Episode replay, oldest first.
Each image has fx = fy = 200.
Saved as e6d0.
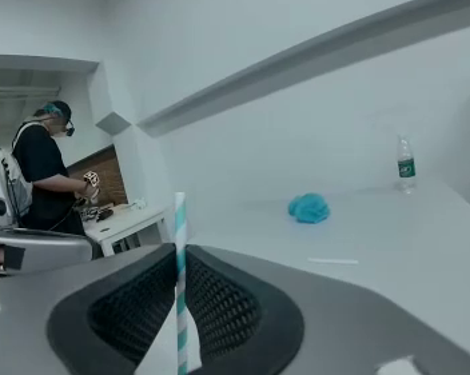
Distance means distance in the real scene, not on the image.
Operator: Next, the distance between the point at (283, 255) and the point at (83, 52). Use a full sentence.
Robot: A string stretched from the point at (283, 255) to the point at (83, 52) would measure 78.2 inches.
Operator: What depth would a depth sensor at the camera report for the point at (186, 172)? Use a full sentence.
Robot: The distance between the lens and the point at (186, 172) is 62.4 inches.
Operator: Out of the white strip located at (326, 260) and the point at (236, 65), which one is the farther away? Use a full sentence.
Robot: Comparing how far the white strip located at (326, 260) and the point at (236, 65) are from the camera, the farther is the point at (236, 65).
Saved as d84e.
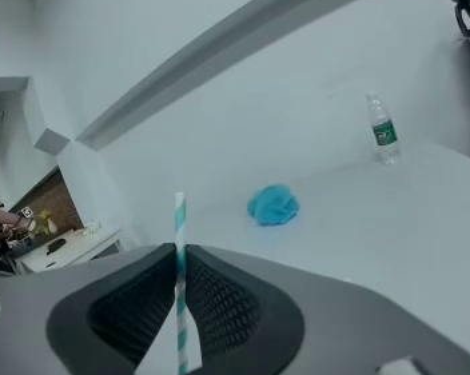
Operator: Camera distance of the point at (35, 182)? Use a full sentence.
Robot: Judging by eye, the point at (35, 182) is 71.9 inches from the camera.
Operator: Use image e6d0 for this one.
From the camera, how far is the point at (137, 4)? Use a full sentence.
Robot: The z-distance from the camera to the point at (137, 4) is 43.8 inches.
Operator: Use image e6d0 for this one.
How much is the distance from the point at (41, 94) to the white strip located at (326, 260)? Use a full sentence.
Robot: The white strip located at (326, 260) lies at a distance from the point at (41, 94) of about 169.8 inches.
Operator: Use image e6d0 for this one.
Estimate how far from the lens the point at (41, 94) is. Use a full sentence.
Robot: The depth of the point at (41, 94) is 88.1 inches.
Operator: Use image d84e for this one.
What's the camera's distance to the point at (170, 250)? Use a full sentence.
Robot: Looking through the camera, the point at (170, 250) is about 4.1 inches away.
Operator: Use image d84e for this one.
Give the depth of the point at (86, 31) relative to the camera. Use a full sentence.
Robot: The camera sees the point at (86, 31) at a depth of 31.7 inches.
